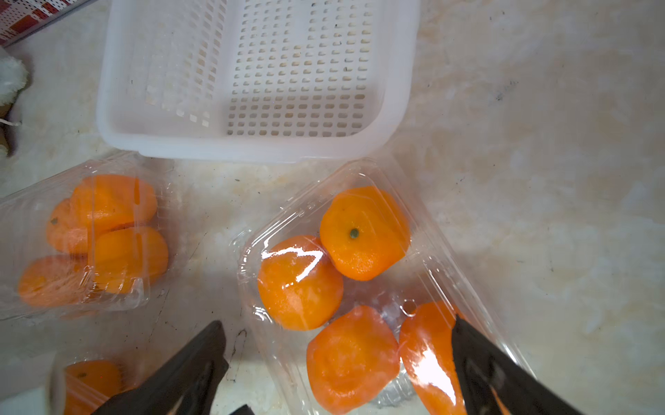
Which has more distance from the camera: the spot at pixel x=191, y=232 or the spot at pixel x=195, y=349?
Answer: The spot at pixel x=191, y=232.
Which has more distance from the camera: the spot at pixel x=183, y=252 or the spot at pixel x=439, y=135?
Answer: The spot at pixel x=183, y=252.
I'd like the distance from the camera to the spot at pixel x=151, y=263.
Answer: 27.6 cm.
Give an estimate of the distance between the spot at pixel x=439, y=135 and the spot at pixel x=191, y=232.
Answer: 30.9 cm.
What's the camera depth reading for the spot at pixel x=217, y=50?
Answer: 31.6 cm.
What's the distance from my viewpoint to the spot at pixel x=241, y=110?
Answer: 29.4 cm.
